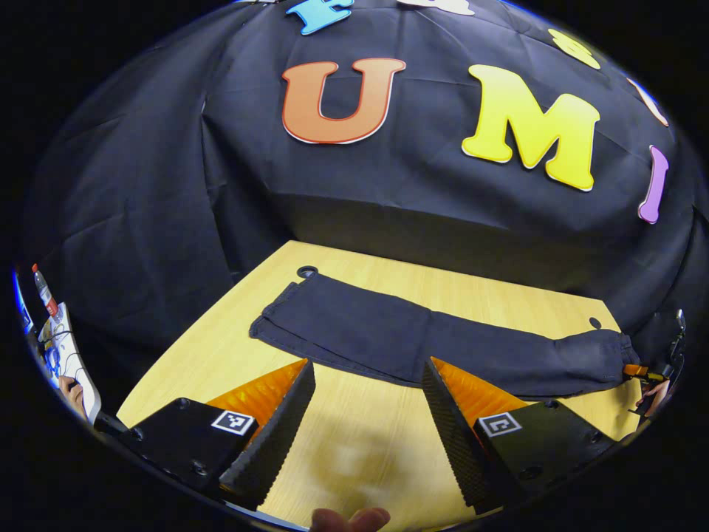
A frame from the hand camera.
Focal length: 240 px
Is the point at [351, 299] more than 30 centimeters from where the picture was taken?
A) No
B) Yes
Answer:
B
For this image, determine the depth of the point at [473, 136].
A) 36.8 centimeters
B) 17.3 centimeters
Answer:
A
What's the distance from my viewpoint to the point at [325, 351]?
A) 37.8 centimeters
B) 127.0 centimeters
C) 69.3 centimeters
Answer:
A
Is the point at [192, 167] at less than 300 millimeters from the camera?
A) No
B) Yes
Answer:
A
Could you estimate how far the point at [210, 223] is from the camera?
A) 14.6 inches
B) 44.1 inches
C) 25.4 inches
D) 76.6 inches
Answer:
C
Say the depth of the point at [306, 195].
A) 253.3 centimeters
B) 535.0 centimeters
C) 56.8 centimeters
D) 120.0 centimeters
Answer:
C
